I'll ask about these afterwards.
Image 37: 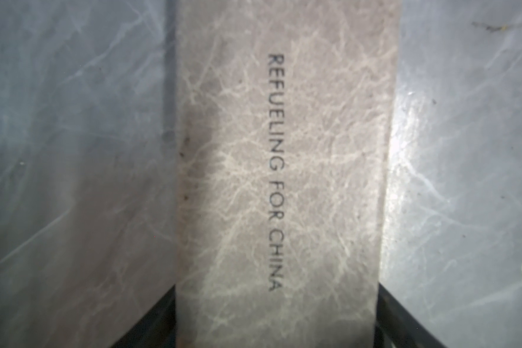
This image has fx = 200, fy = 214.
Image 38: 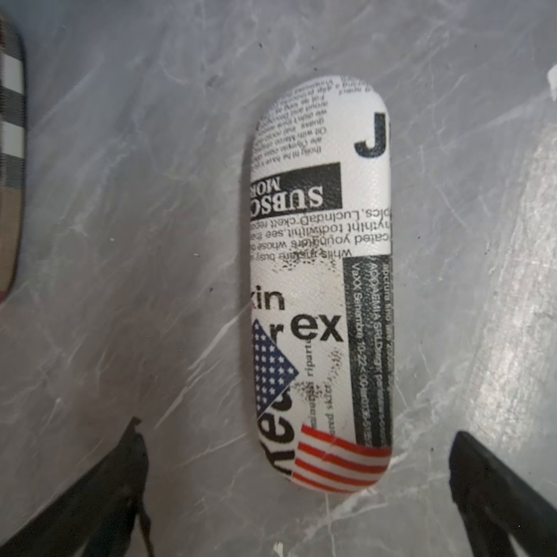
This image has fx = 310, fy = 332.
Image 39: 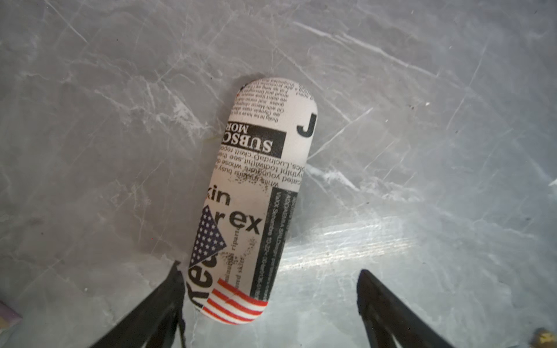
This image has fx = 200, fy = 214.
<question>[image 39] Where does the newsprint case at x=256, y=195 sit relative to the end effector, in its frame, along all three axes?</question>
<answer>left: 10 millimetres / up: 21 millimetres / forward: 38 millimetres</answer>
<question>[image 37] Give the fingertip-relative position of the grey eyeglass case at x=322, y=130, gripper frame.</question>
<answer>right: 14 millimetres / up: 70 millimetres / back: 3 millimetres</answer>
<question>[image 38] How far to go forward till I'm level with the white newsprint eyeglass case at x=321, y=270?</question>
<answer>43 millimetres</answer>
